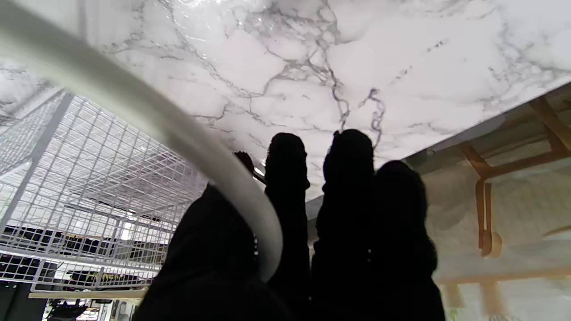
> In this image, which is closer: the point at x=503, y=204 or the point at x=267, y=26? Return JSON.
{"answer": "point at x=267, y=26"}
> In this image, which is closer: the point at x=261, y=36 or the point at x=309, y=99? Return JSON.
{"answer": "point at x=261, y=36"}
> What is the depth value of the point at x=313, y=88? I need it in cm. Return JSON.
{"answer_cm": 24.2}
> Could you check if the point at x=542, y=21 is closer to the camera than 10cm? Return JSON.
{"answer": false}
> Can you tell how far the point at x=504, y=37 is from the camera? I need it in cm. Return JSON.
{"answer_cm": 19.3}
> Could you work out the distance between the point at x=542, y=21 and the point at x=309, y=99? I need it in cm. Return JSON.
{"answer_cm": 18.9}
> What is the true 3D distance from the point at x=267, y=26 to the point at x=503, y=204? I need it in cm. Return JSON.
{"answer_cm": 50.5}
